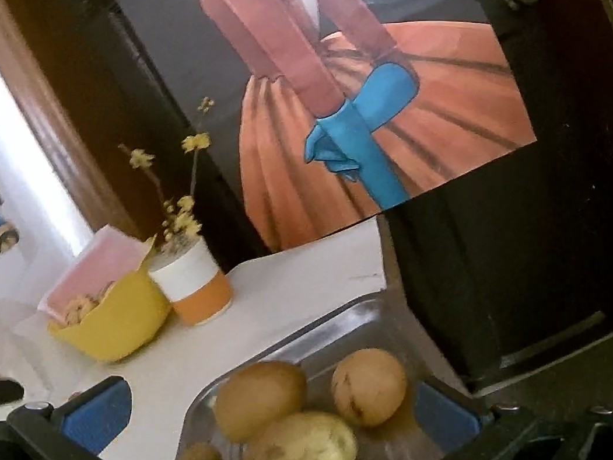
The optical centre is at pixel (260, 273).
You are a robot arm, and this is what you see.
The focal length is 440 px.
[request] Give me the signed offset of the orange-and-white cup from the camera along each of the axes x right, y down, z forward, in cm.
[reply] (-9.5, 0.7, 53.2)
